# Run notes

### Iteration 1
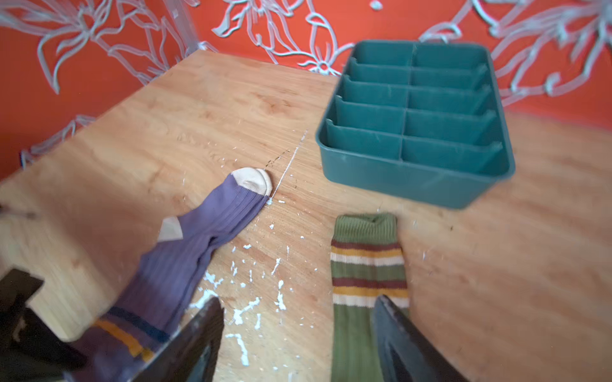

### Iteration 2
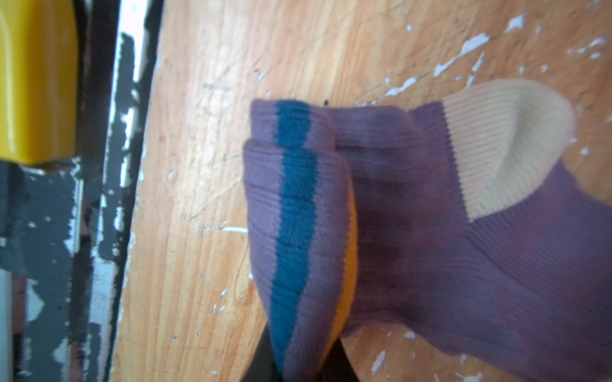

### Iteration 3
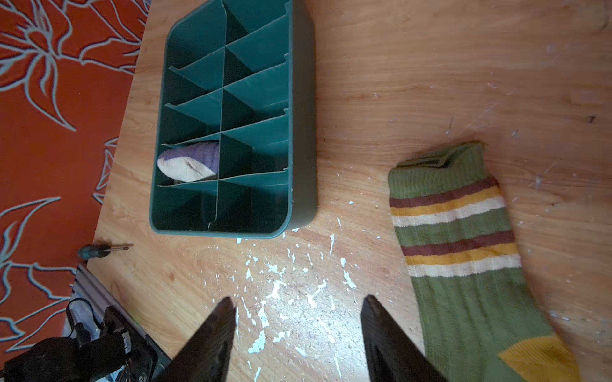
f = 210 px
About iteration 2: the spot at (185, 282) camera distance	10.2 centimetres
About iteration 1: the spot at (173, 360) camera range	6.2 centimetres
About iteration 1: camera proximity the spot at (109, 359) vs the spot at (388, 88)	the spot at (109, 359)
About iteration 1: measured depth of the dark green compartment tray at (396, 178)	29.3 centimetres
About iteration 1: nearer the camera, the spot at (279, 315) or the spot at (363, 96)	the spot at (279, 315)
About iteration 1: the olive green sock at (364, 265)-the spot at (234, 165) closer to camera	the olive green sock at (364, 265)
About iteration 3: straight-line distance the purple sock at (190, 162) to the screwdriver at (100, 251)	41.2 centimetres
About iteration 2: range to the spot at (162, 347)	11.1 centimetres
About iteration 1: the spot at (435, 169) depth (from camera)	25.5 centimetres
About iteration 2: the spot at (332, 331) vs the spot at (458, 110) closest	the spot at (332, 331)
